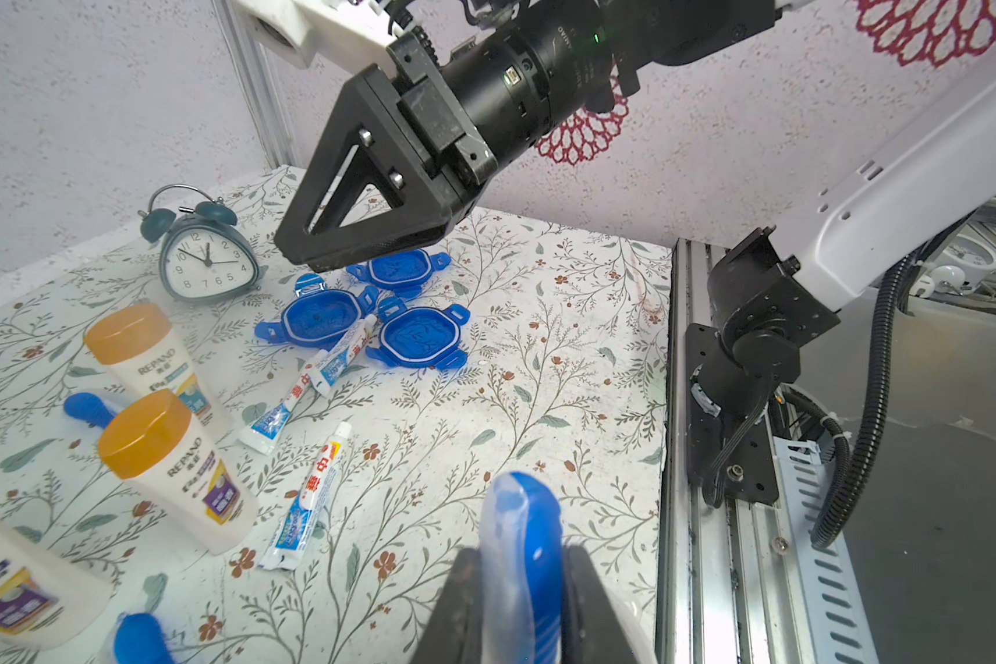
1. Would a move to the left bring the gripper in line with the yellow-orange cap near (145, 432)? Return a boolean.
True
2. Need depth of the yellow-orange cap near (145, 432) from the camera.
19.9 cm.
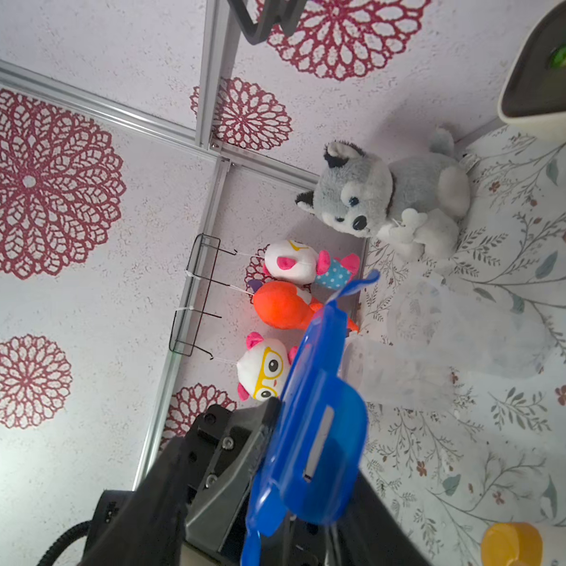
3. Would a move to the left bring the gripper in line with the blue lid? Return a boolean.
False
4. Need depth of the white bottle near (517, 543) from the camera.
20.9 cm.
